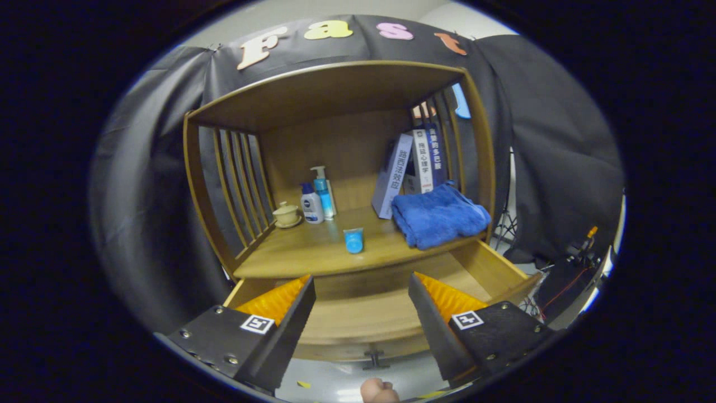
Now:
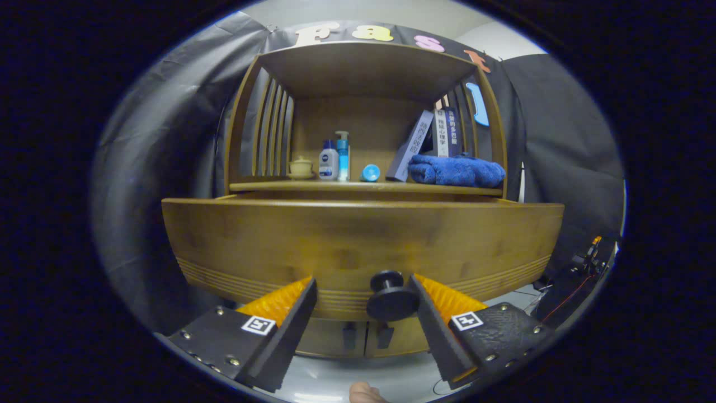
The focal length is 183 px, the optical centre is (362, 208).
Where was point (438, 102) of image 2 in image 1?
[416, 109]
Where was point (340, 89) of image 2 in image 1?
[303, 116]
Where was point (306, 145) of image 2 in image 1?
[284, 185]
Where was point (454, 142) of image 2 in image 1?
[438, 167]
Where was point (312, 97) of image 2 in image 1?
[275, 128]
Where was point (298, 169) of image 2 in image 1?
[284, 219]
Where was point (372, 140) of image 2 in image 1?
[350, 167]
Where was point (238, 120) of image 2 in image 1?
[208, 213]
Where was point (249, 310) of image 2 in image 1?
on the gripper
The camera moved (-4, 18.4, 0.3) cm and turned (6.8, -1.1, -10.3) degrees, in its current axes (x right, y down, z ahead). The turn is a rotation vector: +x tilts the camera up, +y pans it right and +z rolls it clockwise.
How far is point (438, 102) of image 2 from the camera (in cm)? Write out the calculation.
Same point in image 1: (416, 109)
Lens distortion: too large to triangulate
Estimated depth ≈ 54.0 cm
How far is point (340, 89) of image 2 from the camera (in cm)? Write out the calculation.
Same point in image 1: (303, 116)
Lens distortion: too large to triangulate
Estimated depth ≈ 49.8 cm
